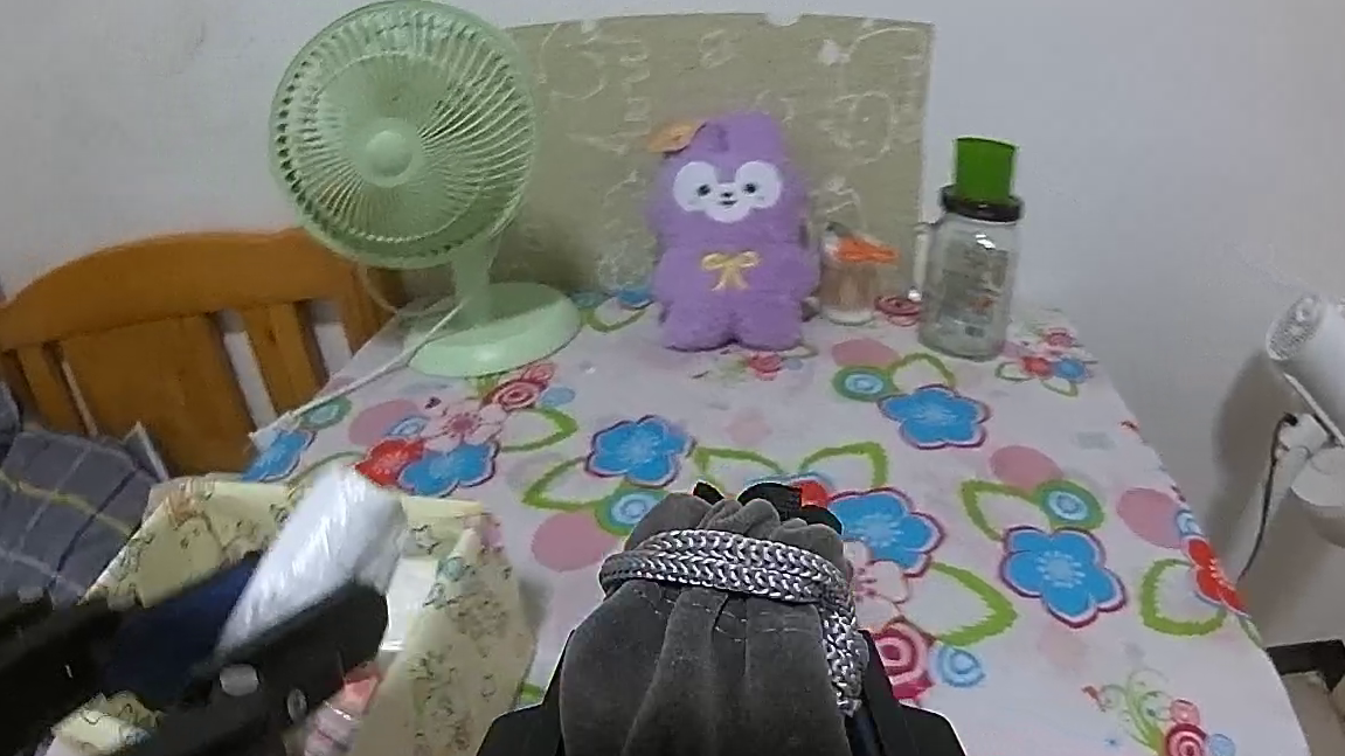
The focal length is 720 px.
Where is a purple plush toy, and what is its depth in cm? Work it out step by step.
Position in the image: (734, 274)
Edge pixels: (656, 236), (803, 229)
Size in the image = √((803 − 656)² + (236 − 229)²) = 147 px
Actual size ≈ 12.9 cm
Distance from the camera = focal length × actual size / size in the image = 720 × 12.9 / 147 = 63.2 cm
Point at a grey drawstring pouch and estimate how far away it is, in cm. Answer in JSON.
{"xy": [701, 718], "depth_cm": 8.5}
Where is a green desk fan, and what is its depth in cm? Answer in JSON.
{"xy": [403, 116], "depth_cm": 43.5}
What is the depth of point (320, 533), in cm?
14.2
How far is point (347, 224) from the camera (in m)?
0.484
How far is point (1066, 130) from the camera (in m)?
0.603
